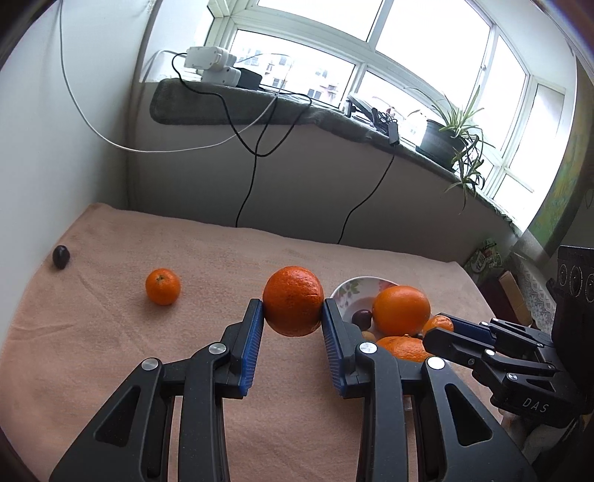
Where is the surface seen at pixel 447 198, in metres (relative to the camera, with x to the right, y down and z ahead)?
(0.442, -0.136, 0.533)

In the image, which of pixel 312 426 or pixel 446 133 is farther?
pixel 446 133

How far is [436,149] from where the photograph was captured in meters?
0.51

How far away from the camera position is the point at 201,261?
261mm

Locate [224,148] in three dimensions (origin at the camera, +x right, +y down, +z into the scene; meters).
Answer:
(-0.124, -0.178, 0.377)

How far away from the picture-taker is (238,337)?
86 millimetres

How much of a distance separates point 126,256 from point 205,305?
12.2 centimetres

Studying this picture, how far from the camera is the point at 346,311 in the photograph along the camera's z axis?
0.25m

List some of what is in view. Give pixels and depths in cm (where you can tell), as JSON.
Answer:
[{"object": "floral plate", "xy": [346, 293], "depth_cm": 26.0}, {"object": "grey ledge", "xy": [259, 107], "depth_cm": 34.3}, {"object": "loose tangerine", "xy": [162, 286], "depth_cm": 18.9}, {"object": "dark plum", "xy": [61, 257]}, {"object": "white wall", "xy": [55, 148]}, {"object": "potted plant", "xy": [453, 137]}]

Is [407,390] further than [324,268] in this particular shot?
No

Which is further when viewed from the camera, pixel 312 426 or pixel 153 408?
pixel 312 426

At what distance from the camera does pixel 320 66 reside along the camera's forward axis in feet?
2.94

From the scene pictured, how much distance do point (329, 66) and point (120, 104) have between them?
1.06 metres

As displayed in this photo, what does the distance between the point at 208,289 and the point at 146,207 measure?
0.33 meters

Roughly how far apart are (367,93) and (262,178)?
3.353 feet

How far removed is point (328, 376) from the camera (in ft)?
0.65

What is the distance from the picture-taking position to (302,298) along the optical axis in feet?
0.37

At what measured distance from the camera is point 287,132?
1.204 feet
